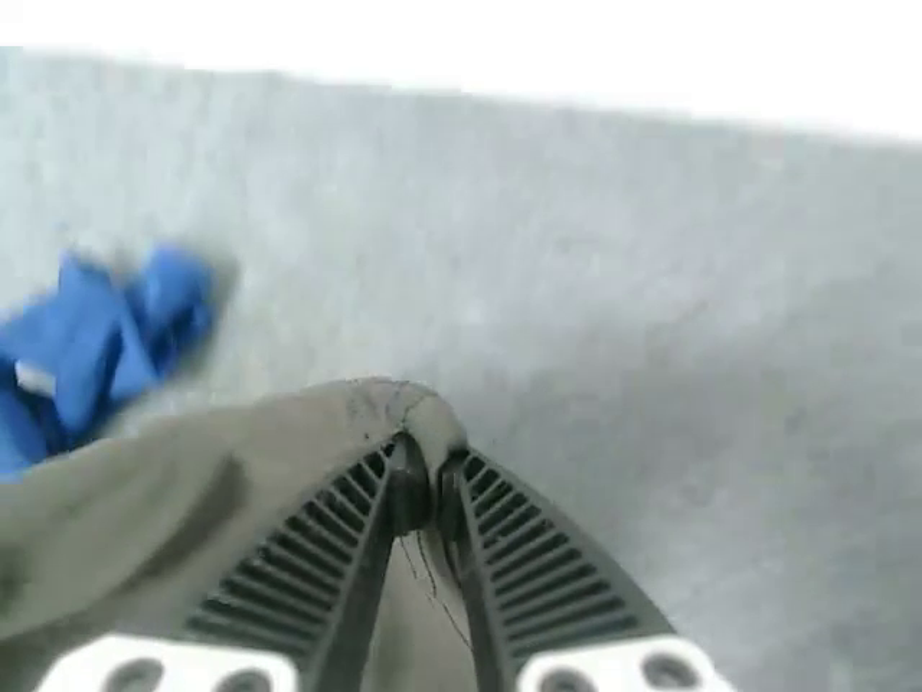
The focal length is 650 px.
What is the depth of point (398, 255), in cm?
35.6
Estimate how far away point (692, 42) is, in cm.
34.4
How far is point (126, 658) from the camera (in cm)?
7.1
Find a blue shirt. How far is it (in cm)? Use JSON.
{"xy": [94, 340], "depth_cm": 30.7}
